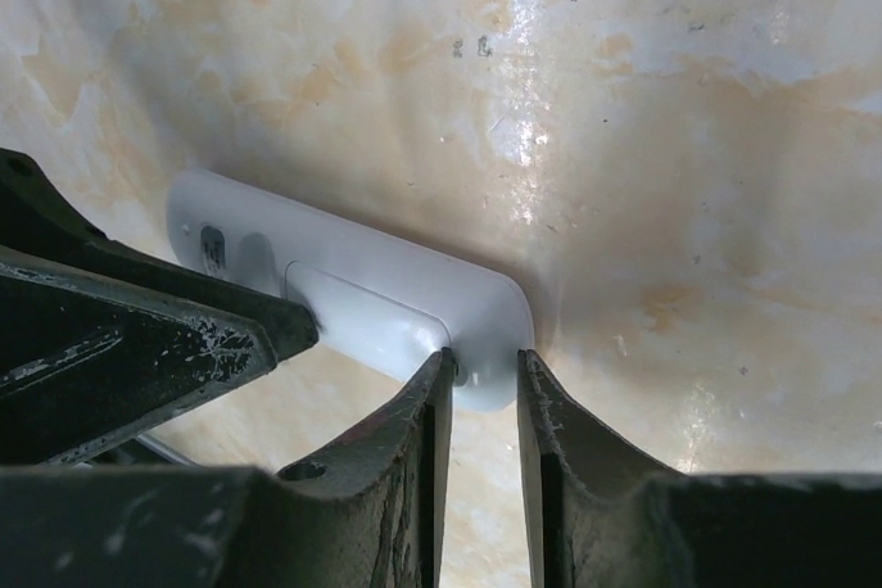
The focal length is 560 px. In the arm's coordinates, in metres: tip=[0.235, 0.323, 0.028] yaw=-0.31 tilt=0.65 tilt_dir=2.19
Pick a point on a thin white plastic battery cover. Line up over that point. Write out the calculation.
Thin white plastic battery cover: at (402, 302)
Going straight down, the gripper lands at: (484, 360)
Error right in the image: about -0.022 m
Error up in the image: about 0.014 m
Image right, in the arm's axes = (cos(yaw), sin(yaw)) = (cos(-0.31), sin(-0.31)) = (0.952, -0.305)
Image up, in the arm's axes = (-sin(yaw), cos(yaw)) = (0.305, 0.952)
Move = error right * image right + error up * image up = -0.022 * (0.952, -0.305) + 0.014 * (0.305, 0.952) = (-0.017, 0.020) m
Goal = tip + move = (0.235, 0.323) + (-0.017, 0.020) = (0.218, 0.343) m
Distance to move = sqrt((-0.017)^2 + 0.020^2) = 0.026 m
Lined up already (within 0.02 m)? 0.026 >= 0.02, so no
